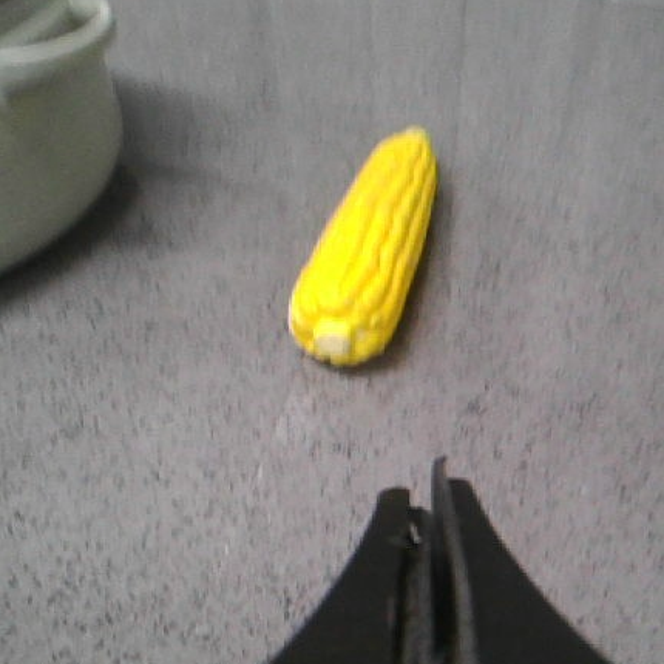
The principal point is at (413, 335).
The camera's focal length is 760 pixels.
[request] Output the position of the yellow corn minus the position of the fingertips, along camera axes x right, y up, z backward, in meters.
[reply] [-0.030, 0.053, -0.218]
